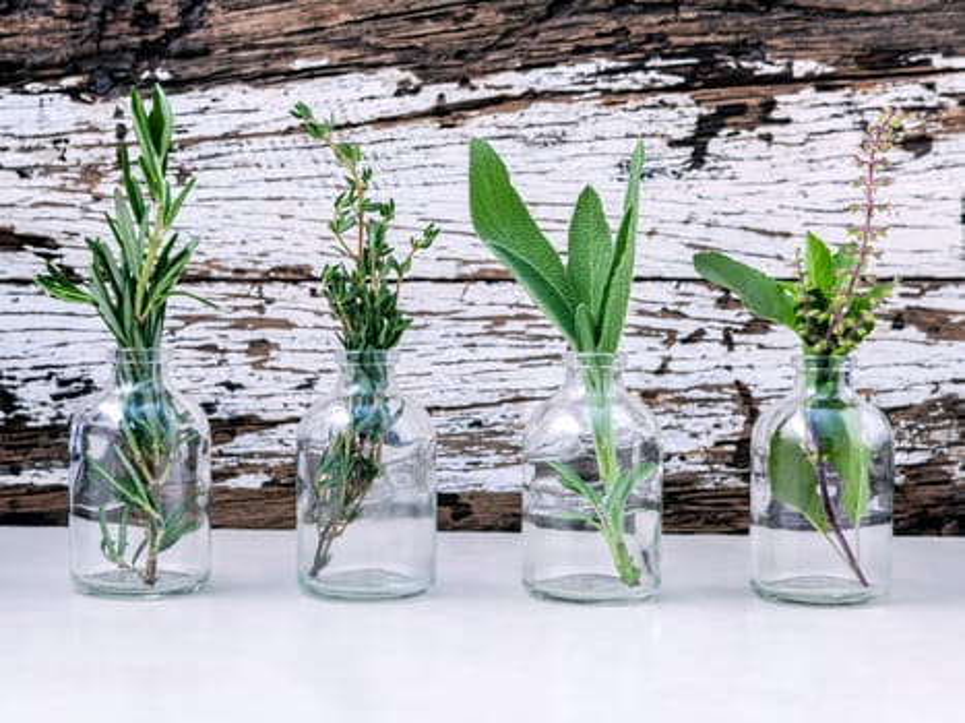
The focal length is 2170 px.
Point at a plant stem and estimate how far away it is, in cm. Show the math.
Position in the image: (608, 465)
Edges: (594, 362), (625, 583)
Span in pixels = sqrt((625 - 594)**2 + (583 - 362)**2) = 223 px
Real span ~ 7.9 cm
Distance = focal length * real span / span in pixels = 2170 * 7.9 / 223 = 76.9 cm
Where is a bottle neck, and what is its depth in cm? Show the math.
Position in the image: (594, 370)
Edges: (567, 370), (623, 370)
Span in pixels = 623 - 567 = 56 px
Real span ~ 2.0 cm
Distance = focal length * real span / span in pixels = 2170 * 2.0 / 56 = 77.5 cm
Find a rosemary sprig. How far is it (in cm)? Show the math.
Position in the image: (139, 333)
Edges: (135, 89), (139, 573)
Span in pixels = sqrt((139 - 135)**2 + (573 - 89)**2) = 484 px
Real span ~ 17.1 cm
Distance = focal length * real span / span in pixels = 2170 * 17.1 / 484 = 76.7 cm
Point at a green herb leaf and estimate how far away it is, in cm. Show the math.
Position in the image: (517, 238)
Edges: (470, 143), (575, 343)
Span in pixels = sqrt((575 - 470)**2 + (343 - 143)**2) = 226 px
Real span ~ 8.1 cm
Distance = focal length * real span / span in pixels = 2170 * 8.1 / 226 = 77.8 cm
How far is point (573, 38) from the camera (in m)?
0.913
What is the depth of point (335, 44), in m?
0.918
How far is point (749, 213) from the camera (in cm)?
90.9
